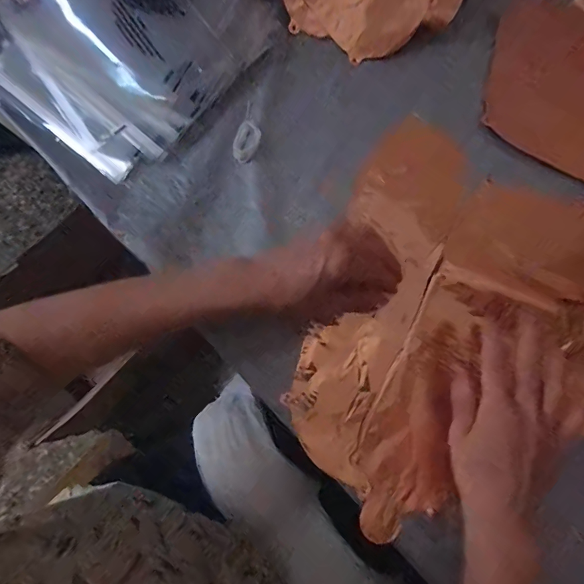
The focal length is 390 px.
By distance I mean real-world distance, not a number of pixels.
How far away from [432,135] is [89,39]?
430 millimetres

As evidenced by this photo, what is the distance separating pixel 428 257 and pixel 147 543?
0.366 meters

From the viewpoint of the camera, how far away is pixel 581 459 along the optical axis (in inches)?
15.58

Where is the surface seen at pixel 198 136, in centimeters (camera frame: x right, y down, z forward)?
(-10.8, -17.8, 44.7)

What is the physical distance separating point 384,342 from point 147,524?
0.267m

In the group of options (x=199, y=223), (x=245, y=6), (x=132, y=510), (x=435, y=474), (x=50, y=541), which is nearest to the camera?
(x=50, y=541)

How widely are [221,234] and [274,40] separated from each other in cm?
25.5

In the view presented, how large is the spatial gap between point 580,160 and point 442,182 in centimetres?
20.8

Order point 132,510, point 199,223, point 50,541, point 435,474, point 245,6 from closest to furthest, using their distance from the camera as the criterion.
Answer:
point 50,541 → point 132,510 → point 435,474 → point 199,223 → point 245,6

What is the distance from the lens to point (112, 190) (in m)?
0.447

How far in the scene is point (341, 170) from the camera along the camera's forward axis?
0.476 m

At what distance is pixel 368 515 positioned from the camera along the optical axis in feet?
1.229

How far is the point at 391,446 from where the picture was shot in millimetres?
388

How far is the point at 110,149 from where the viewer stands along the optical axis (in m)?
0.454

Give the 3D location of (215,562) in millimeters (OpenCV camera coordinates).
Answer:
(-68, 239, 345)

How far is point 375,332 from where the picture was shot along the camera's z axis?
41.3 cm

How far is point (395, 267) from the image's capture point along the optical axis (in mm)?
374

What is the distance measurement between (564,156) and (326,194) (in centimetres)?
32.3

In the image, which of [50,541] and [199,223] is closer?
[50,541]

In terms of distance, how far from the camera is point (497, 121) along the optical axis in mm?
508

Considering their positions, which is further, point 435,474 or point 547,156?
point 547,156

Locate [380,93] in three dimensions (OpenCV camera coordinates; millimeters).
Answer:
(111, -249, 488)

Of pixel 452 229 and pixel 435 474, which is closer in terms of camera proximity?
pixel 435 474
